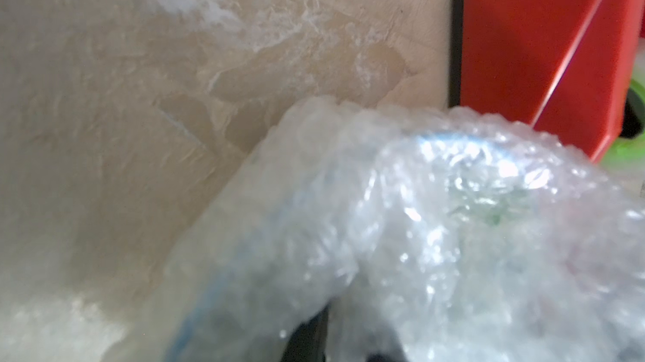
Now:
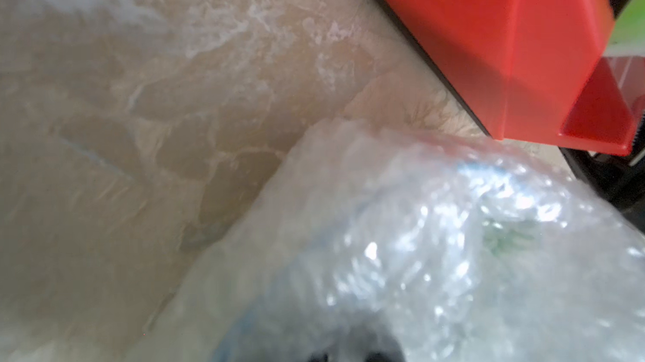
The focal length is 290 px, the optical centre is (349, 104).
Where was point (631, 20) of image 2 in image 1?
moved
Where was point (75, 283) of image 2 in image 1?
[159, 228]
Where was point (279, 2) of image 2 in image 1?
[327, 9]
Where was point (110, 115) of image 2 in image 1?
[195, 94]
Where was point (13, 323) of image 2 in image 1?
[114, 253]
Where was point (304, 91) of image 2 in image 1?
[343, 85]
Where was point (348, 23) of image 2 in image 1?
[383, 28]
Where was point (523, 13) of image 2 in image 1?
moved
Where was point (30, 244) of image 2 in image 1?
[131, 191]
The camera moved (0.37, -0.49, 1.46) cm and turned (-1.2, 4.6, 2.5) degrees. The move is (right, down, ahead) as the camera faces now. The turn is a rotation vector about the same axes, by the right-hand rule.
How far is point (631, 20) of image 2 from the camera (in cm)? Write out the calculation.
Match in image 1: it moved, so can't triangulate
Depth ≈ 8.5 cm
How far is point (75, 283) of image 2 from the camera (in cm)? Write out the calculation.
Match in image 1: (159, 228)
Lens distortion: small, but non-square pixels can throw off triangulation
Depth ≈ 7.5 cm
